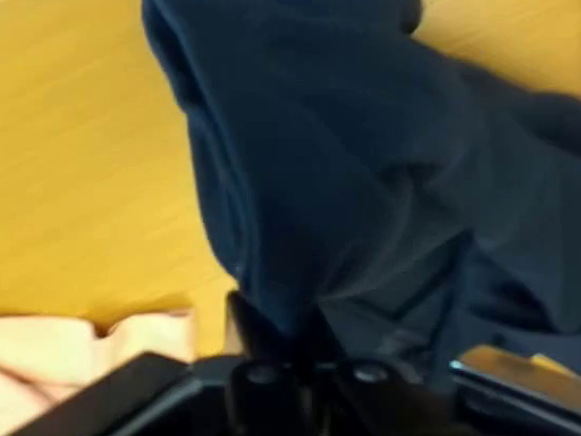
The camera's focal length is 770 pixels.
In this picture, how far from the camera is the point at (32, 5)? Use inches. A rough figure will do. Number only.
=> 16
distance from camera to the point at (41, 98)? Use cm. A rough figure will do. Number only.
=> 44
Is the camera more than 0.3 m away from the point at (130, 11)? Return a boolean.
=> True
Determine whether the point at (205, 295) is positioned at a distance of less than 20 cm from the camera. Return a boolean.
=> False
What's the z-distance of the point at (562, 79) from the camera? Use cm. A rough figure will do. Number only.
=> 48
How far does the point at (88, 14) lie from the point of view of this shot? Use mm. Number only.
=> 424
